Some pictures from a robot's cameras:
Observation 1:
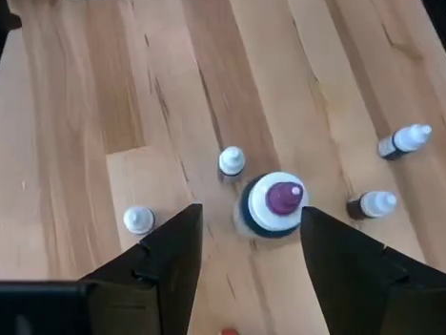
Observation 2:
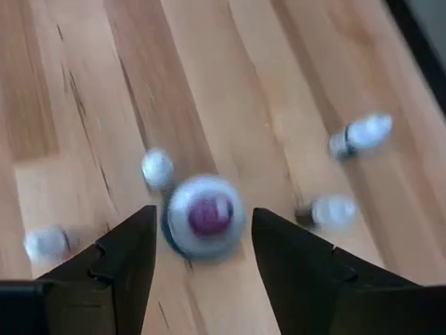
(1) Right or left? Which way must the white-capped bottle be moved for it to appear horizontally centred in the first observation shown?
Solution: left
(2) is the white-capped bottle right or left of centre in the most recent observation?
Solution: right
